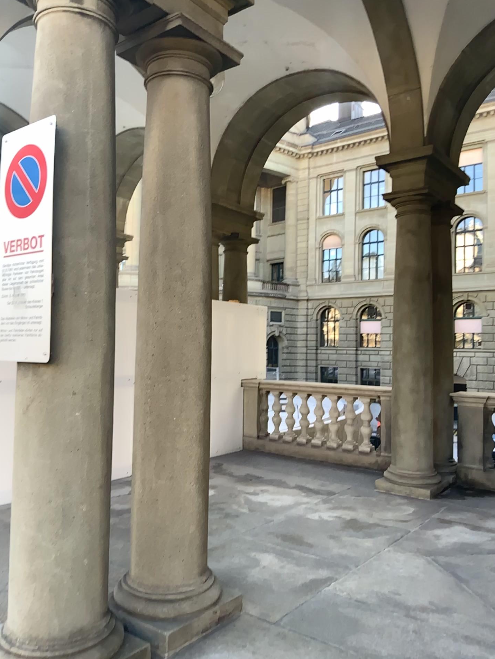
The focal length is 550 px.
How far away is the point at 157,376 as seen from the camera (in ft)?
9.49

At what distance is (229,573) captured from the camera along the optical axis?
11.3 ft

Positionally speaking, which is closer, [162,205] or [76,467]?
[76,467]

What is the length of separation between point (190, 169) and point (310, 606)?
2450 millimetres

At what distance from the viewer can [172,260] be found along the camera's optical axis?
2874mm

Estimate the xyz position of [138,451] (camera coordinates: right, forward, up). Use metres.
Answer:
(-0.57, 2.91, -0.64)

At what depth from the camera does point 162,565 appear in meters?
2.83

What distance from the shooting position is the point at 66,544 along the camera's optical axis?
230cm

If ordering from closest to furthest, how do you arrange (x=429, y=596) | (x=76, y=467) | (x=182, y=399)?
1. (x=76, y=467)
2. (x=182, y=399)
3. (x=429, y=596)

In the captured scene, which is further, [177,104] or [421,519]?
[421,519]

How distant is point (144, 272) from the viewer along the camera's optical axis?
2.98 m

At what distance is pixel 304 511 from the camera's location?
186 inches

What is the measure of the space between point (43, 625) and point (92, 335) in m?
1.21

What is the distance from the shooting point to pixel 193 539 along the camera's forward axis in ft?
9.48

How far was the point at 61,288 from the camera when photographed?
2.32 m

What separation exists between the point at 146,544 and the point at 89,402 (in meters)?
0.96

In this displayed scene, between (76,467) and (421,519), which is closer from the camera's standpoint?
(76,467)

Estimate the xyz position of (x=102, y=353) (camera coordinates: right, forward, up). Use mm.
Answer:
(-630, 2397, -103)

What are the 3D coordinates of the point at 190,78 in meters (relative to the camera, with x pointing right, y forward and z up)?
(-0.30, 2.93, 1.34)

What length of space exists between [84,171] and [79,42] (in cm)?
57

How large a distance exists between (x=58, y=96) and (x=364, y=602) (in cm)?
303

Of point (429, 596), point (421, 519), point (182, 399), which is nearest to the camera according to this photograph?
point (182, 399)

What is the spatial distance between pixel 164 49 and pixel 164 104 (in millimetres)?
275
